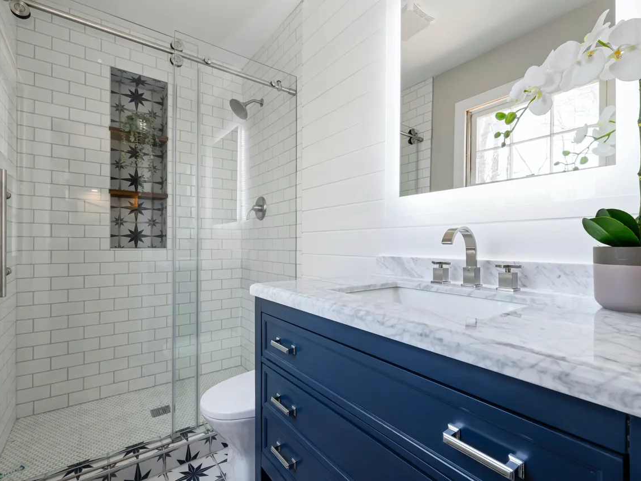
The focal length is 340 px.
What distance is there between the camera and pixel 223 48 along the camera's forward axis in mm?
2822

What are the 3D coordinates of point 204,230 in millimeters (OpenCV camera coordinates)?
(-728, -62, 2178)

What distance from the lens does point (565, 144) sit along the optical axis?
3.23ft

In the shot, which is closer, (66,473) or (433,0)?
(433,0)

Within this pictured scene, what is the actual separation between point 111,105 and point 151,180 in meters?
0.59

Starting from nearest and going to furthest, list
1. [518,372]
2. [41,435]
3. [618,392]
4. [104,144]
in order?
[618,392] → [518,372] → [41,435] → [104,144]

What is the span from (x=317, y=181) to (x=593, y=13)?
1.36m

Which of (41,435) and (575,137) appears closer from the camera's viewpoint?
(575,137)

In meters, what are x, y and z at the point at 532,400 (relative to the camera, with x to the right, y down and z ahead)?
(0.28, 0.21, 0.44)

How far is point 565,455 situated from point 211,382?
2.07m

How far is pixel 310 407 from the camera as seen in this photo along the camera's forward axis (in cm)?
90

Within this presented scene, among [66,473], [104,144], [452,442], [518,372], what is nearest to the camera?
[518,372]

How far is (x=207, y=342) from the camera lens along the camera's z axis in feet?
7.20

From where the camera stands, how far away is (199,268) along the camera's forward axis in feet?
7.01

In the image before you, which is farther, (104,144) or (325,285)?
(104,144)

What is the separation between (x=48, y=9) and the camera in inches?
74.9

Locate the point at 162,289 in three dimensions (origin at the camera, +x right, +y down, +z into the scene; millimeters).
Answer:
(-1119, 347, 2475)

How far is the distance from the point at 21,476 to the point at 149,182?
170 cm

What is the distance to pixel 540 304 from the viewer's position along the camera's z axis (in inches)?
33.6

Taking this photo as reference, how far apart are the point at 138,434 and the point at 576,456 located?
221 centimetres

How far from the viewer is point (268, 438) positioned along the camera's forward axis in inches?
45.2

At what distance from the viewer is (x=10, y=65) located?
195cm

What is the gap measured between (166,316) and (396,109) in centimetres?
201
